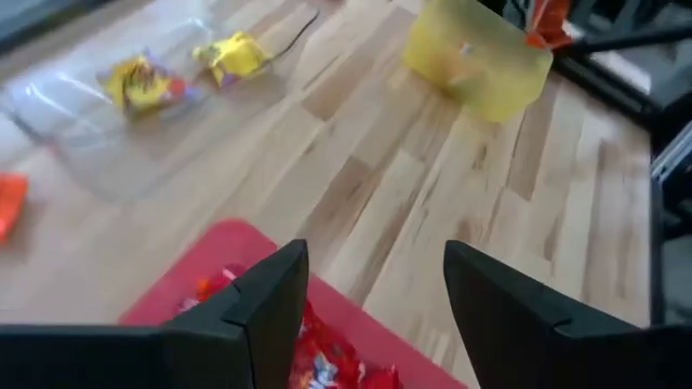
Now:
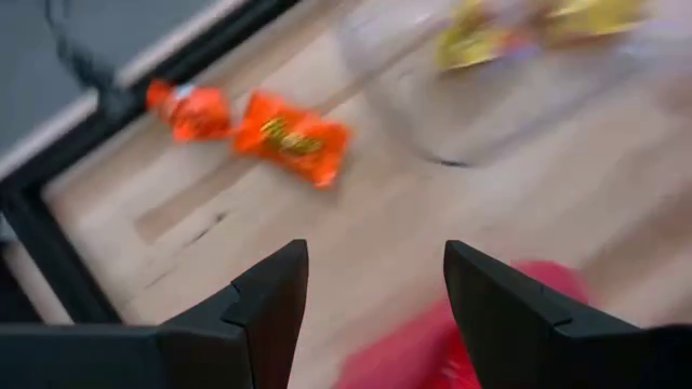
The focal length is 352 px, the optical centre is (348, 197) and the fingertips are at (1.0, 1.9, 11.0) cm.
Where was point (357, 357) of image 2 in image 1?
out of view
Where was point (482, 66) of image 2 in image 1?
[167, 108]
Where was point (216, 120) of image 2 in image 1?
out of view
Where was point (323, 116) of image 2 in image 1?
out of view
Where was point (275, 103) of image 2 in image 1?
out of view
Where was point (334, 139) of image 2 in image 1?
[15, 189]
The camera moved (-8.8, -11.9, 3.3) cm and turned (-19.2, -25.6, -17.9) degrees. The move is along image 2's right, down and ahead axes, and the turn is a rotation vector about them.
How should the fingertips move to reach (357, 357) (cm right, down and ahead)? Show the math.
In image 1: out of view, so can't triangulate
Estimated depth ~ 28.3 cm
Right of the camera = (x - centre x) * depth / focal length = (357 - 348) * 28.3 / 352 = 0.7 cm
Down from the camera = (y - centre y) * depth / focal length = (357 - 197) * 28.3 / 352 = 12.9 cm
Offset = (right, down, depth) - fingertips = (0.7, 12.9, 28.3) - (1.0, 1.9, 11.0) = (-0.3, 11.0, 17.3) cm
Between the fingers? no
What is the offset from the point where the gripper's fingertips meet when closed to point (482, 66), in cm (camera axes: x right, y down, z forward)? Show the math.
In image 1: (167, 108)
Lens distortion: small
With the camera's turn undone = (167, 108) rotated by (19.2, 25.6, 17.9) degrees = (379, -50)
Disparity in y = -50 - 66 = -116 px
Pixels from centre = -50 - 197 = -247 px
Depth = (focal length * move down - pixels from centre * move ahead) / disparity = (352 * (-11.9) - (-247) * 3.3) / (-116) = (-4188.8 - (-815.1)) / (-116) = -3373.7 / (-116) = 29.1 cm
Right of the camera ~ 11.2 cm
Down from the camera ~ -11.0 cm
Offset = (right, down, depth) - fingertips = (11.2, -11.0, 29.1) - (1.0, 1.9, 11.0) = (10.2, -12.9, 18.1) cm
Between the fingers? no
